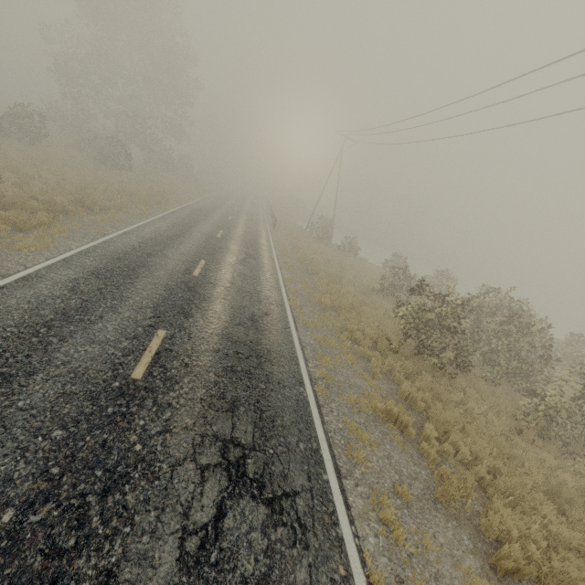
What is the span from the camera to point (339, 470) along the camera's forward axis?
532 cm

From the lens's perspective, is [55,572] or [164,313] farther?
[164,313]

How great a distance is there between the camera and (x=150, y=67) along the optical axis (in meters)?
32.8

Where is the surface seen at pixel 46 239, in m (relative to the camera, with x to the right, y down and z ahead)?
(-8.13, -1.73, 9.65)

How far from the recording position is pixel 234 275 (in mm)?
12156

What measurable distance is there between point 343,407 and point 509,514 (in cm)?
359

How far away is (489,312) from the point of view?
1326cm

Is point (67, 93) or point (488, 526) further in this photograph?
point (67, 93)

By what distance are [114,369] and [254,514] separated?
3.40 m

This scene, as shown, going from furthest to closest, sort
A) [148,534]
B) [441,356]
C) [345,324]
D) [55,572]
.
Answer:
1. [345,324]
2. [441,356]
3. [148,534]
4. [55,572]

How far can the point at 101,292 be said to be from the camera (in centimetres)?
745

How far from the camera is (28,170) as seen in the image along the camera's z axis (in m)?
15.4

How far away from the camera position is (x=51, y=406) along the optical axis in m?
4.24

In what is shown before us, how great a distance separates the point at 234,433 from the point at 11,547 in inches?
109

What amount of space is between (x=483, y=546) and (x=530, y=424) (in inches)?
205

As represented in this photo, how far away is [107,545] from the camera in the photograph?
3.07 m

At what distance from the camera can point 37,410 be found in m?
4.11

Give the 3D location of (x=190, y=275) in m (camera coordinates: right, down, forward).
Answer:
(-3.64, -0.60, 10.45)

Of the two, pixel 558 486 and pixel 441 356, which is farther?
pixel 441 356

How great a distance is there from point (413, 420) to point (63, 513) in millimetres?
6674

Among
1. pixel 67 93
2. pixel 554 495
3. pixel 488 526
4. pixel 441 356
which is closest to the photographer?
pixel 488 526
